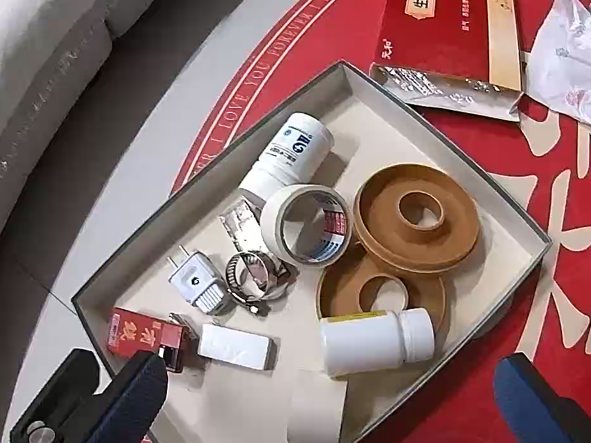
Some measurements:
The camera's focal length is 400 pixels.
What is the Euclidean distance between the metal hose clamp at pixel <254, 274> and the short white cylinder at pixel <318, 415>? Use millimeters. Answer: 108
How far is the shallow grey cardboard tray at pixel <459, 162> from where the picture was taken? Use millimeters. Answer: 261
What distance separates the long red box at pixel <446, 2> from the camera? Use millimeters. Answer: 310
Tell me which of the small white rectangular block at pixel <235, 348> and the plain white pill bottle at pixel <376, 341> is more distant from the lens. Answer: small white rectangular block
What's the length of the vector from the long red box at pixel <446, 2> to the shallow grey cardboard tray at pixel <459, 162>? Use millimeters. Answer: 177
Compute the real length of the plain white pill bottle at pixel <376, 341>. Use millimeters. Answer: 62
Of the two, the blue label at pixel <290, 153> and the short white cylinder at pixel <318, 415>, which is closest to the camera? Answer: short white cylinder
